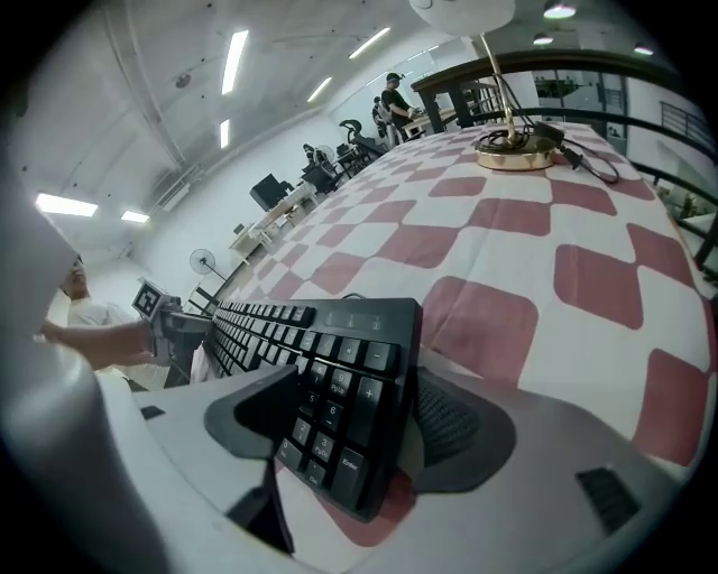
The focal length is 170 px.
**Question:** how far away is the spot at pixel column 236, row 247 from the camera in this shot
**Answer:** approx. 437.5 cm

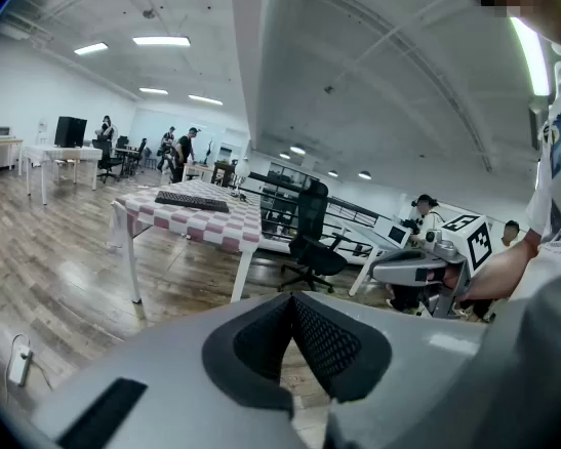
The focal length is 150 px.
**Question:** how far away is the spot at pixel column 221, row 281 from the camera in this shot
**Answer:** approx. 148.9 cm

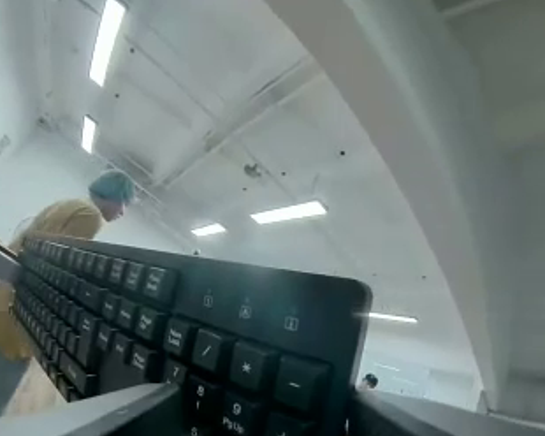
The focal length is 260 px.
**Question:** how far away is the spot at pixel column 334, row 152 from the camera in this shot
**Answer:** approx. 322.6 cm

